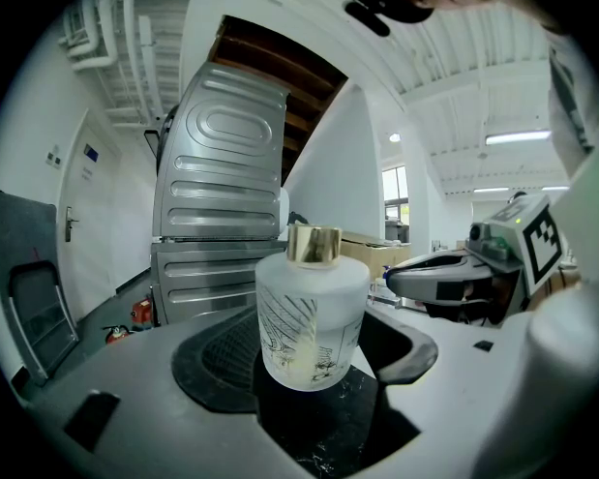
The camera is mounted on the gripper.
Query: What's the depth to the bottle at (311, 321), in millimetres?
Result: About 68 mm.
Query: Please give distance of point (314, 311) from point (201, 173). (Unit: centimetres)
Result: About 56 cm.
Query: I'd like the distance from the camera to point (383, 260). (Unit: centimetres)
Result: About 58 cm.
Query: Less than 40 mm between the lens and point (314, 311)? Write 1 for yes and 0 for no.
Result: 0
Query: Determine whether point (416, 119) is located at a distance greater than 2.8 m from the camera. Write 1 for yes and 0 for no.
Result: 0
